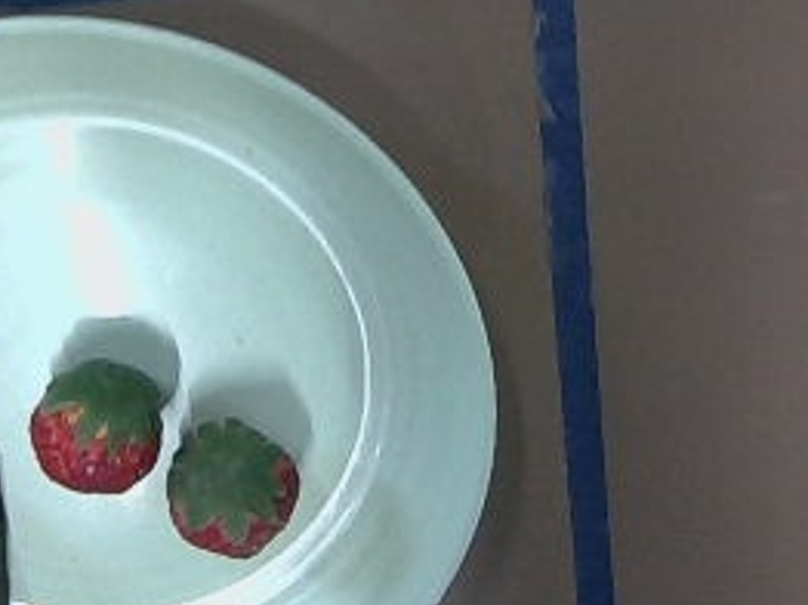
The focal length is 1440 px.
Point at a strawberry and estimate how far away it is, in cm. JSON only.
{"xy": [232, 479], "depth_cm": 34.9}
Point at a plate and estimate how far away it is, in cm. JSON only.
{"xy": [1, 202], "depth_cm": 34.8}
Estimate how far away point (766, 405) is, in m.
0.369
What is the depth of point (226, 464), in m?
0.351
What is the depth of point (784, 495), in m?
0.377
